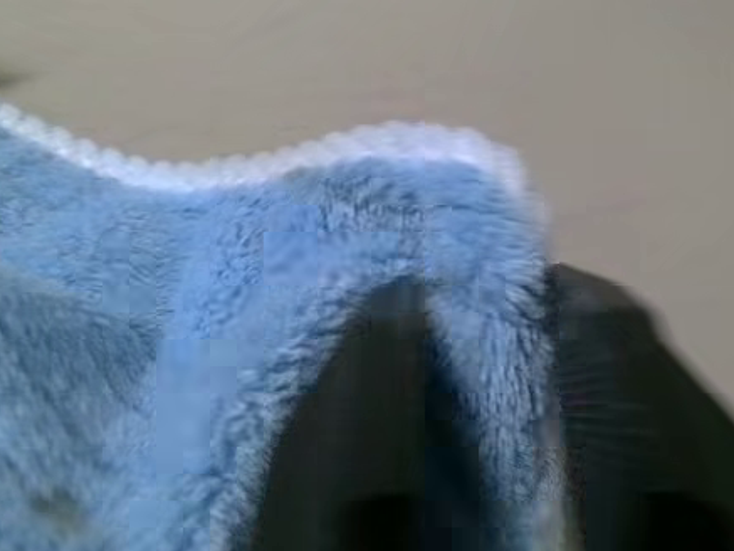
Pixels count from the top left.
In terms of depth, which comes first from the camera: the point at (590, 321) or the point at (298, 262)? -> Going with the point at (590, 321).
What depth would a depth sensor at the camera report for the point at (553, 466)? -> The point at (553, 466) sits about 0.082 meters away.
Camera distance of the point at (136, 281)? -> That's 0.123 meters.
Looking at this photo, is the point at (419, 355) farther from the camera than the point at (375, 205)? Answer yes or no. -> No
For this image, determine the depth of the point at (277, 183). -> Depth: 0.123 meters.
